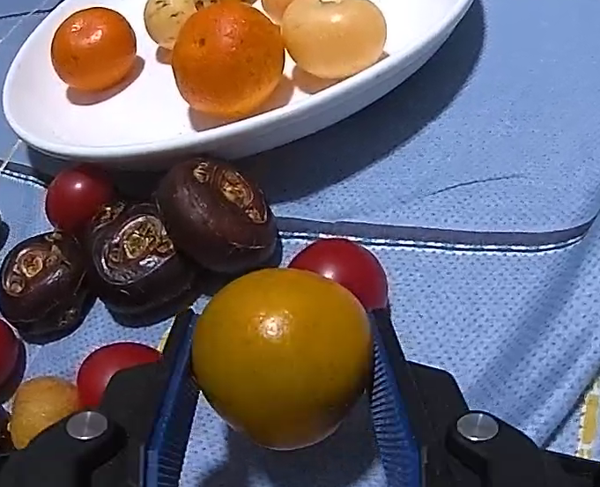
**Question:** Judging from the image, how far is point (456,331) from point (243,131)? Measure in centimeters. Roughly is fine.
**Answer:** 9 cm.

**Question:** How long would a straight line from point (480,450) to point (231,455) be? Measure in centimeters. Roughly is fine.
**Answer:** 9 cm.

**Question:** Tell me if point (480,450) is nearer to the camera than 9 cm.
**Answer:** Yes.

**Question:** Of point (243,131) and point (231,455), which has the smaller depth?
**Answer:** Point (231,455).

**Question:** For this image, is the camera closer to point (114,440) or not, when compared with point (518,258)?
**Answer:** Yes.

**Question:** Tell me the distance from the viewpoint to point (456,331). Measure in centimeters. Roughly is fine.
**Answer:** 15 cm.

